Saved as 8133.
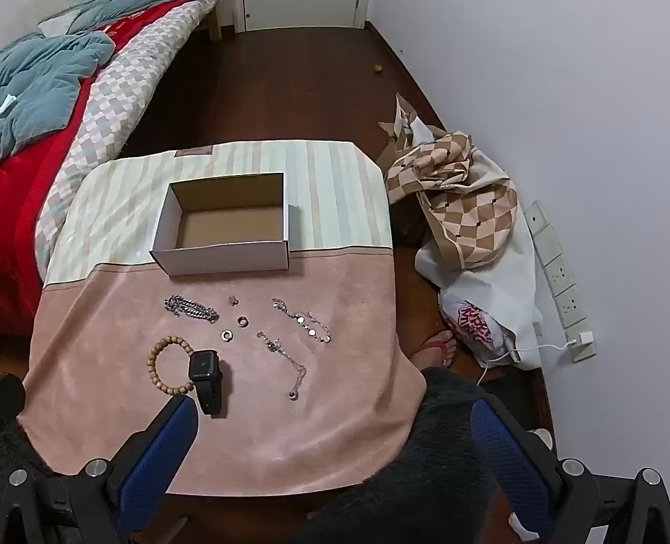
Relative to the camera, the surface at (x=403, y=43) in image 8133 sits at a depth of 146.6 cm.
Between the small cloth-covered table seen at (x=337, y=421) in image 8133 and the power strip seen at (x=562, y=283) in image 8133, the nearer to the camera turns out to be the small cloth-covered table.
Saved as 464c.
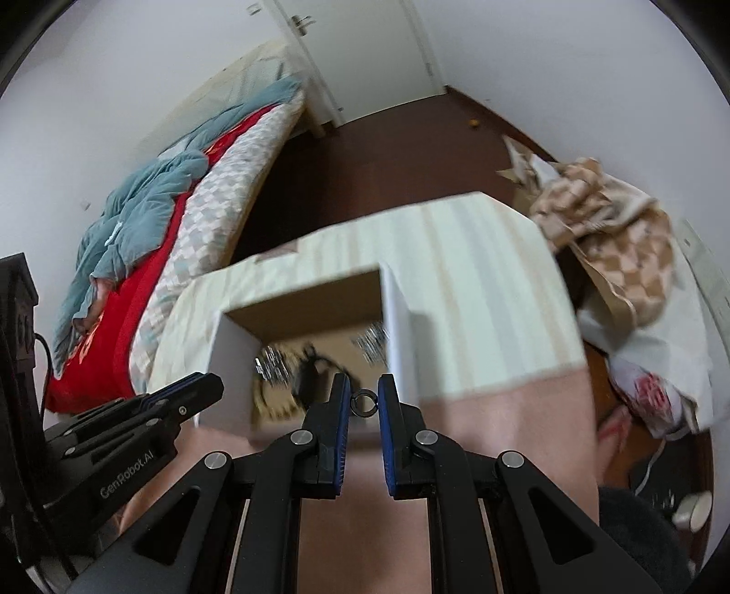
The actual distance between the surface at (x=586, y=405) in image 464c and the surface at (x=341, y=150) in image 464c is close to 183.3 cm.
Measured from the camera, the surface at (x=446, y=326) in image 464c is 24.2 cm away.
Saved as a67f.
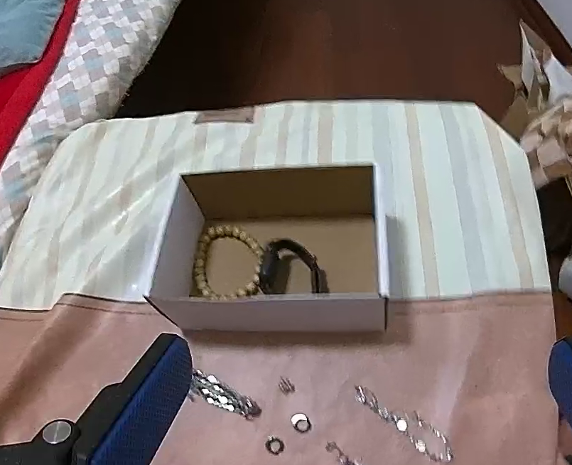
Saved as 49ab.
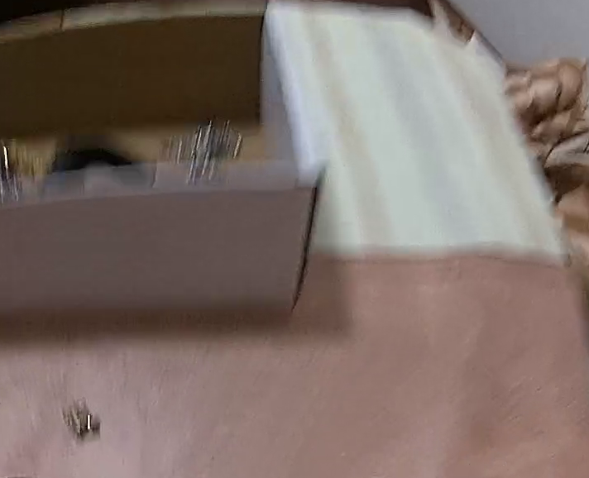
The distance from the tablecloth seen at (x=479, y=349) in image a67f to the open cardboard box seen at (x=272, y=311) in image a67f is 16.6 cm.
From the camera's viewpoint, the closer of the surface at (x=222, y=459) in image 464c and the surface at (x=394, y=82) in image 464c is the surface at (x=222, y=459) in image 464c.
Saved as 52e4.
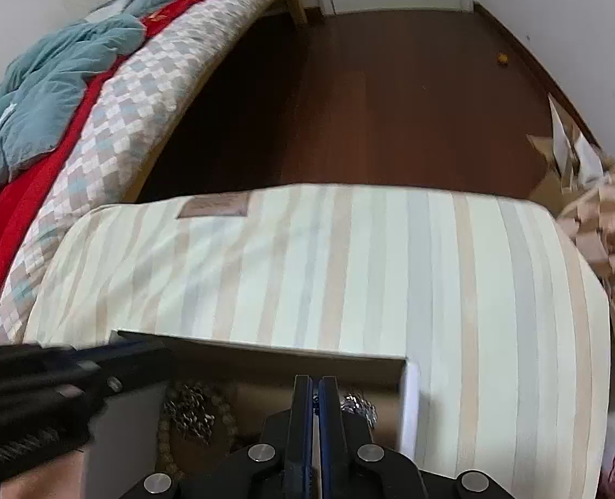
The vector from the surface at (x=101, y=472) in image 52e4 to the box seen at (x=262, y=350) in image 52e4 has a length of 13.8 cm.
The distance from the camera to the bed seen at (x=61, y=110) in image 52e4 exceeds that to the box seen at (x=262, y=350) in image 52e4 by 31.2 cm.
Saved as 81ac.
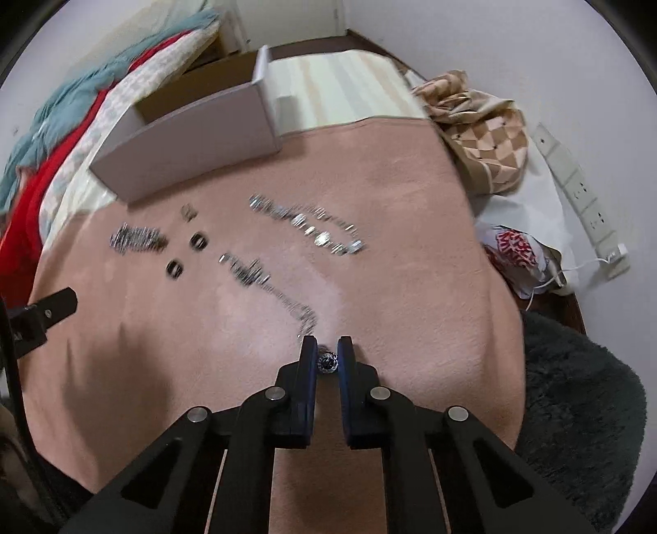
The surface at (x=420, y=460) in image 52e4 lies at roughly 16.3 cm from the camera.
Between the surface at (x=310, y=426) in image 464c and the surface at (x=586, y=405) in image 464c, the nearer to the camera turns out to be the surface at (x=310, y=426) in image 464c.
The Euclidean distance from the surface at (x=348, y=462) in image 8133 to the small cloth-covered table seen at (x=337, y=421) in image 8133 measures 5.2 cm.
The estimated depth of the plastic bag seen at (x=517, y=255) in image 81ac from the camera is 42.7 cm.
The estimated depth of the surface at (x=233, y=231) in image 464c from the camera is 63.6 cm.
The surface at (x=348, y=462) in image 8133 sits 33.2 cm from the camera.
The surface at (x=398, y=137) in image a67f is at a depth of 45.0 cm.
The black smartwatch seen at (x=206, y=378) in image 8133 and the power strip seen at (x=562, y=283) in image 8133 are 82.3 cm apart.
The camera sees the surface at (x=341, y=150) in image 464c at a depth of 159.4 cm.
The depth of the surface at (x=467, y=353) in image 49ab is 19.4 cm.
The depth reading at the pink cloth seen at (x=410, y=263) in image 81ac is 14.6 cm.
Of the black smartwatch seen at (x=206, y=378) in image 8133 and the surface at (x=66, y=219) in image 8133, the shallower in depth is the black smartwatch seen at (x=206, y=378) in image 8133.
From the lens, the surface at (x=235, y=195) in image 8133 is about 46.9 cm away.
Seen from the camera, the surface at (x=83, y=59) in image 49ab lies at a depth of 22.3 cm.
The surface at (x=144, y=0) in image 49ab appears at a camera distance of 135.1 cm.
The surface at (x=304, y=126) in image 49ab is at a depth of 15.7 cm.
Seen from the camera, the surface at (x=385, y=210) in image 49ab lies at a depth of 23.7 cm.
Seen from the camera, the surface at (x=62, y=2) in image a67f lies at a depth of 70.8 cm.
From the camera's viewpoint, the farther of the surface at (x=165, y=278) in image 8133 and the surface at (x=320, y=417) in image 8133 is the surface at (x=165, y=278) in image 8133.
